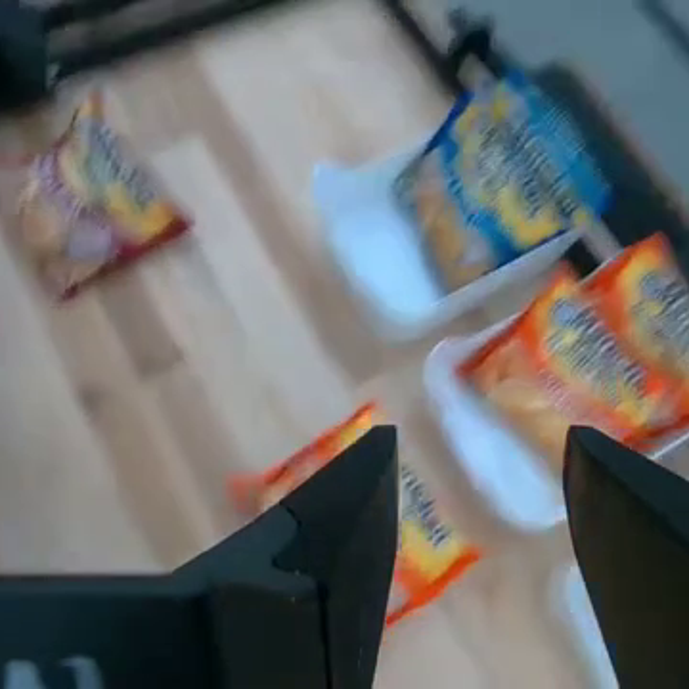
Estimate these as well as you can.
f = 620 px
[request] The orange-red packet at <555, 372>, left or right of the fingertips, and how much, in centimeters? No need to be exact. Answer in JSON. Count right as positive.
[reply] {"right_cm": 8}
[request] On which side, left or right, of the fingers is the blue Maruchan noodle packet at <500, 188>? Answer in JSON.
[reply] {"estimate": "right"}
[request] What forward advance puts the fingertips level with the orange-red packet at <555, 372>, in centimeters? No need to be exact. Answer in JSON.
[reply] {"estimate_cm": 31}
